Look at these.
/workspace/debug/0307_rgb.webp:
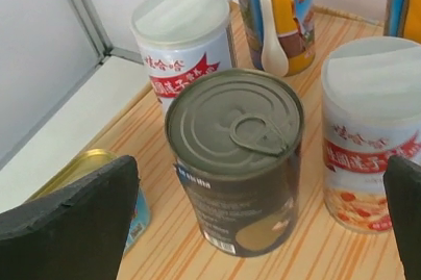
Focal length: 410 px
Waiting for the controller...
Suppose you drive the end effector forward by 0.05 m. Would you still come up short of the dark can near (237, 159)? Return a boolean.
False

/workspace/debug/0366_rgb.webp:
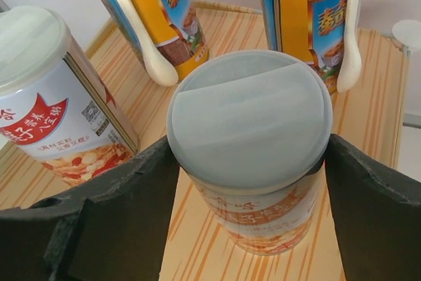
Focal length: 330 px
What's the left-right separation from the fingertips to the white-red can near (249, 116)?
Left 0.001 m.

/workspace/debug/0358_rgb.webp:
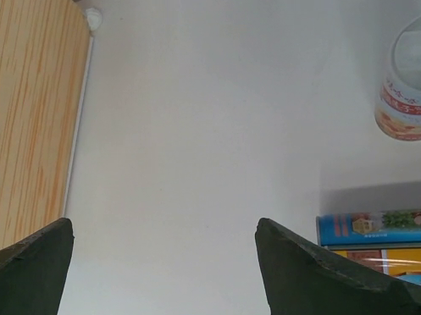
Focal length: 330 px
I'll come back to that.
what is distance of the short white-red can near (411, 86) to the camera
Approximately 0.237 m.

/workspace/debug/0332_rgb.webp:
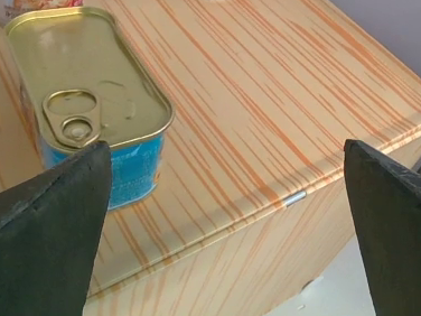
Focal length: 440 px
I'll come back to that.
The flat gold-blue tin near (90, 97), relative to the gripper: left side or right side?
Left.

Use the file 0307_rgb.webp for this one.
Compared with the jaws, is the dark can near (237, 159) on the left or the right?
Left.

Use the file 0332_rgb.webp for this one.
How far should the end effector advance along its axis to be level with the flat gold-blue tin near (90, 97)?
Approximately 0.040 m.

